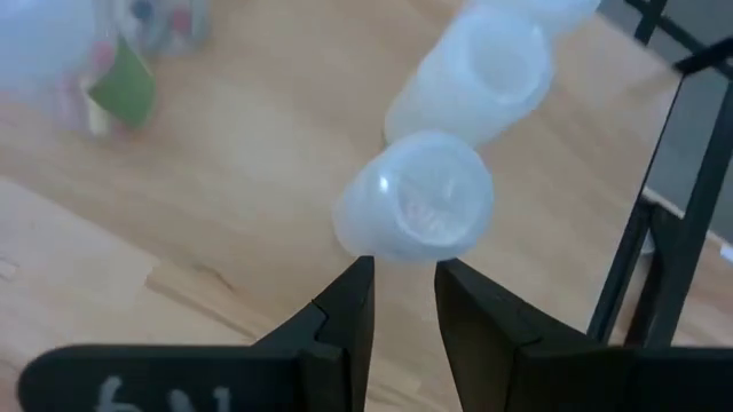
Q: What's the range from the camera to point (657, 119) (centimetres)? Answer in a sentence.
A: In this image, the depth of point (657, 119) is roughly 37.5 cm.
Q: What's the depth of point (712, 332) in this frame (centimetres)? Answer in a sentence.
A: Point (712, 332) has a depth from the camera of 33.7 cm.
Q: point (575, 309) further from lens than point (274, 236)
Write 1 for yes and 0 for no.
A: 1
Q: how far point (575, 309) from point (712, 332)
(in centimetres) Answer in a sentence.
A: A straight line from point (575, 309) to point (712, 332) would be 13.5 cm long.
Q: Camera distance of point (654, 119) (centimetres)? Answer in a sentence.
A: In camera coordinates, point (654, 119) has a depth of 37.4 cm.
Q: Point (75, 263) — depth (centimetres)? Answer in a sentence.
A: Along the camera's viewing axis, point (75, 263) is 24.7 cm out.
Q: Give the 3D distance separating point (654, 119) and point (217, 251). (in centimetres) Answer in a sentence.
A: Between point (654, 119) and point (217, 251), the distance is 43.1 cm.
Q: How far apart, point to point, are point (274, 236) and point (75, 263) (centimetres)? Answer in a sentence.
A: The distance separating point (274, 236) and point (75, 263) is roughly 13.1 cm.
